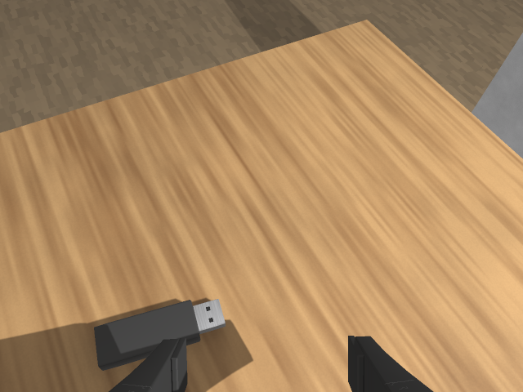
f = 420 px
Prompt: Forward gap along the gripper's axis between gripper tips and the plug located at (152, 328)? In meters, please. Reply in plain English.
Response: Along the gripper's pointing direction, the plug located at (152, 328) lies ahead of the fingertips by 0.037 m.

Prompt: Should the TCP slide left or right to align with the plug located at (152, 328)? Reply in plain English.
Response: Aligning the TCP with the plug located at (152, 328) requires a shift to the left.

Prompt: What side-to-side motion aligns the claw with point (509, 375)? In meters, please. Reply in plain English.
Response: Taken left-right from the claw, point (509, 375) is located 0.107 m to the right.

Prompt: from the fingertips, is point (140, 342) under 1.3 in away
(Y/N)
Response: N

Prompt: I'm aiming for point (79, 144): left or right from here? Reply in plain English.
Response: Relative to my fingers, point (79, 144) is on my left.

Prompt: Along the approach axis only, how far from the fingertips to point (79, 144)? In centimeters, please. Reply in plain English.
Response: The along-axis distance from the fingertips to point (79, 144) works out to 10.9 cm.

